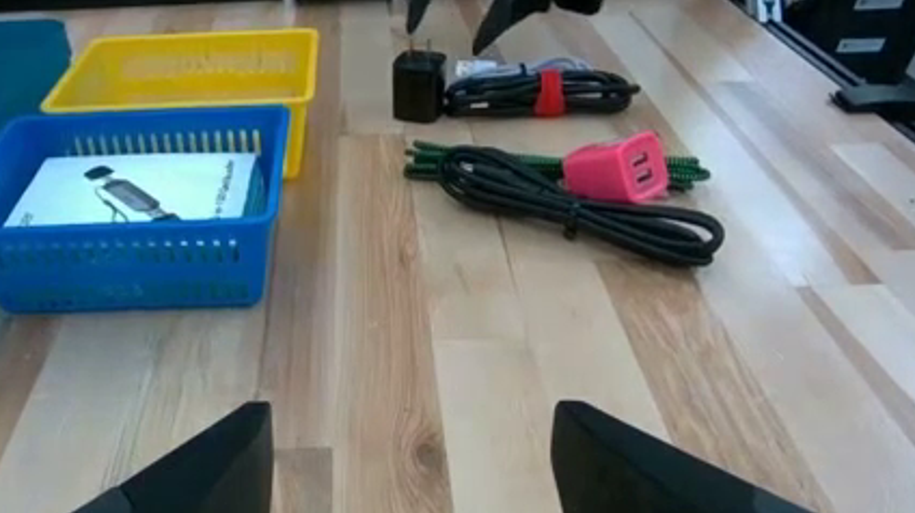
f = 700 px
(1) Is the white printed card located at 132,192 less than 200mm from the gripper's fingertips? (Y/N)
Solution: N
